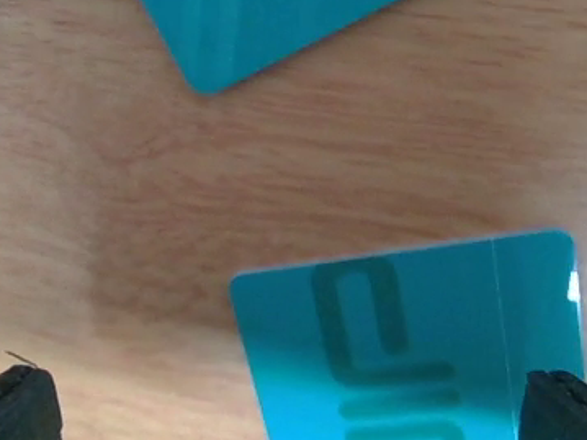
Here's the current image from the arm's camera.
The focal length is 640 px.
Point x=517, y=76: less than 4 cm from camera? No
Range to the teal card @ x=421, y=414? Answer in a sentence. In camera coordinates, the teal card @ x=421, y=414 has a depth of 11.0 cm.
What's the length of the vector from the teal card @ x=421, y=414 to point x=128, y=80? Answer in a sentence. The vector from the teal card @ x=421, y=414 to point x=128, y=80 has a length of 7.2 cm.
Estimate, in the real 3D scene, the distance from point x=404, y=367 to point x=318, y=156. Answer in a sentence. The 3D distance between point x=404, y=367 and point x=318, y=156 comes to 3.9 cm.
Camera distance of point x=151, y=205? Answer in a sentence. The distance from the camera to point x=151, y=205 comes out to 10.1 cm.
